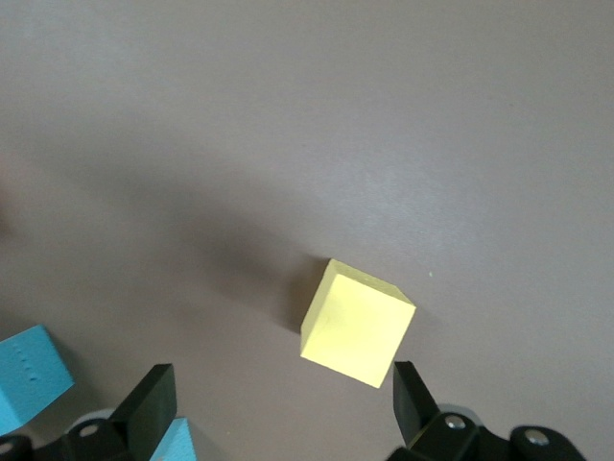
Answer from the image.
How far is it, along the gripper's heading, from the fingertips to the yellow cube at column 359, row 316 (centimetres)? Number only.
8.8

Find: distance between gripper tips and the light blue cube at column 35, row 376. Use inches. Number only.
9.3

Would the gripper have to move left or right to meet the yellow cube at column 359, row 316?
right

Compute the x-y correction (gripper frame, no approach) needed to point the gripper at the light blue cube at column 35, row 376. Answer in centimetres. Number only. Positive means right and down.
(-19.8, 6.4)

